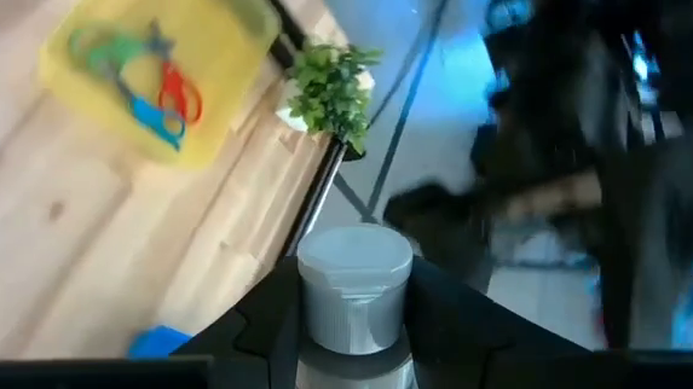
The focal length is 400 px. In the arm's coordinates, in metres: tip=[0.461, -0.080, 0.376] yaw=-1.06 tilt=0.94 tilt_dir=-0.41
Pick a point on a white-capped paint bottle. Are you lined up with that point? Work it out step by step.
White-capped paint bottle: at (352, 296)
Where the gripper would land if lowered vertically: (28, 271)
Error right in the image ≈ -0.017 m (as if seen from straight overhead; perspective puts the point's pixel right of the landing spot)
Error up in the image ≈ -0.004 m
Image right, in the arm's axes = (cos(yaw), sin(yaw)) = (cos(-1.06), sin(-1.06)) = (0.489, -0.872)
Image up, in the arm's axes = (-sin(yaw), cos(yaw)) = (0.872, 0.489)
Move = error right × image right + error up × image up = -0.017 × (0.489, -0.872) + (-0.004) × (0.872, 0.489) = (-0.012, 0.013) m
New position = tip + move = (0.461, -0.080) + (-0.012, 0.013) = (0.449, -0.067) m
Length of the move = √((-0.012)² + 0.013²) = 0.018 m
Lined up (within 0.02 m)? 0.018 < 0.02, so yes
